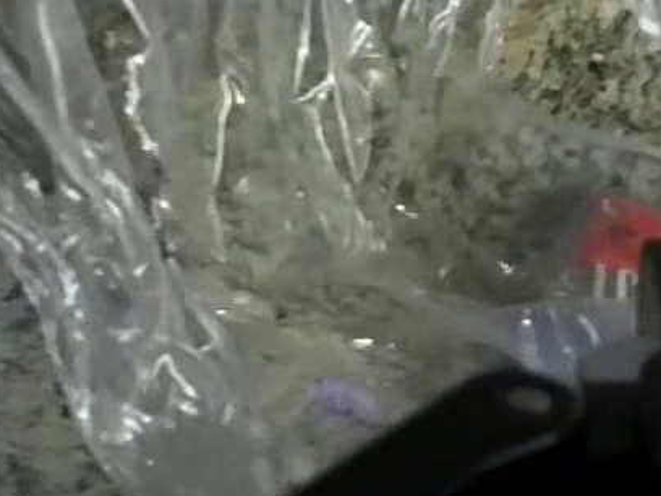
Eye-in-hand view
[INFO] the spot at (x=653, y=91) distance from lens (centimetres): 49.0
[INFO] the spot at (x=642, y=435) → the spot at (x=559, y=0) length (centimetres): 39.3
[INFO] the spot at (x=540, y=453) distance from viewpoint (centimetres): 11.4
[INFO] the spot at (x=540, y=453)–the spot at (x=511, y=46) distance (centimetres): 39.8
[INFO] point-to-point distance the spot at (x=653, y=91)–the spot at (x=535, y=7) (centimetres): 6.2
